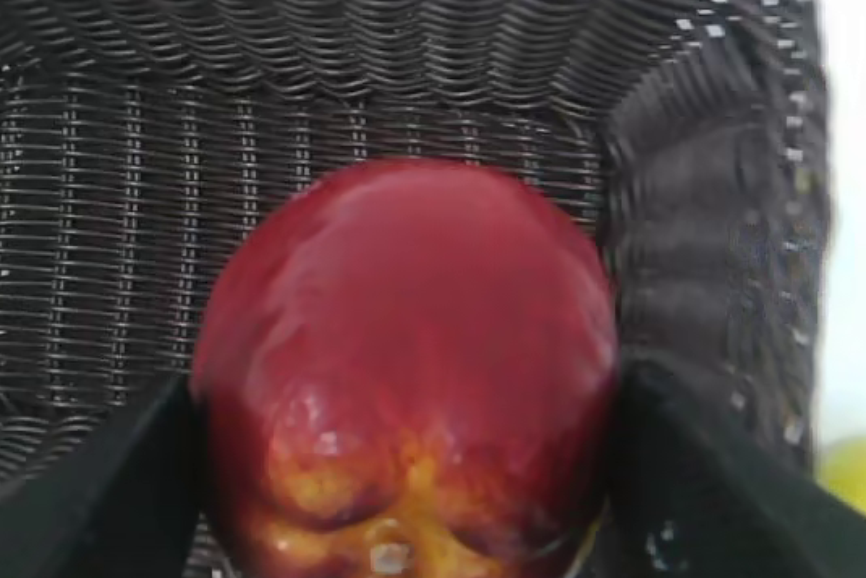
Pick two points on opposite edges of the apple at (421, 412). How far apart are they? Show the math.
Actual span ~ 5.7 cm
Opposite edges: (191, 381), (601, 437)
Span in the image = sqrt((601 - 191)**2 + (437 - 381)**2) = 414 px
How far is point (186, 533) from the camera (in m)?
0.113
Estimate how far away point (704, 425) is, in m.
0.098
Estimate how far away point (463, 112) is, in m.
0.280
